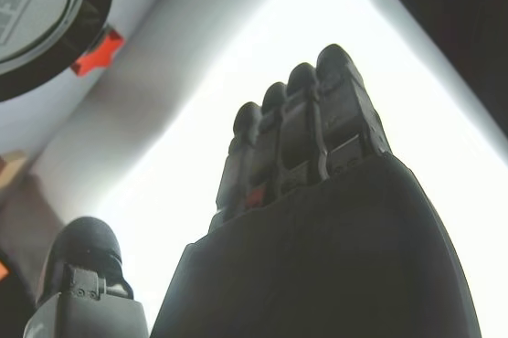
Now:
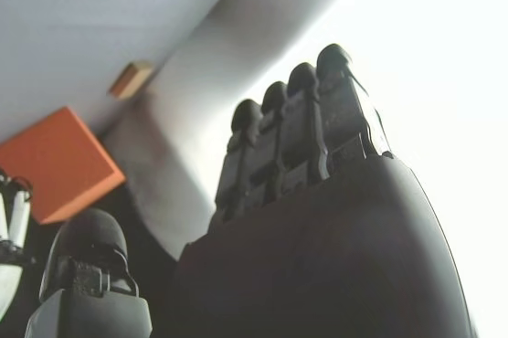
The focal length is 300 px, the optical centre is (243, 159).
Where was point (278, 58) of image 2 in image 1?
[161, 133]
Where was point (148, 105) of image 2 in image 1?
[36, 185]
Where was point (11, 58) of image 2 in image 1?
out of view
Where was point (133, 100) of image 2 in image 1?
[15, 185]
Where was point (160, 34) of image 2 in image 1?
[27, 125]
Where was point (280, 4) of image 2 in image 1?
[153, 87]
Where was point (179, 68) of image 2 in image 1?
[62, 148]
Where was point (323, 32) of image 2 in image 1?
[196, 111]
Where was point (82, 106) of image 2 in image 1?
out of view
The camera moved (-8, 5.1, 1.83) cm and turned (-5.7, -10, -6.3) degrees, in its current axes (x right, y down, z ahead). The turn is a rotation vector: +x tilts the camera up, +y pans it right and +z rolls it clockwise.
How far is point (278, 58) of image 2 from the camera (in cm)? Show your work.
Same point in image 1: (161, 133)
Lens distortion: small
Corrected for the turn = (161, 133) rotated by (5.7, 10, 6.3) degrees = (219, 98)
Parallax in x = 219 - 278 = -59 px
Pixels from centre = 219 - 243 = -24 px
Depth = (focal length × move right - pixels from centre × move ahead) / parallax = (300 × (-8) - (-24) × 1.83) / (-59) = (-2400 - (-43.92)) / (-59) = -2356.08 / (-59) = 39.9 cm
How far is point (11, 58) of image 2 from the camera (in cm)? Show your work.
Same point in image 1: out of view, so can't triangulate
Depth by eye ≈ 24.1 cm
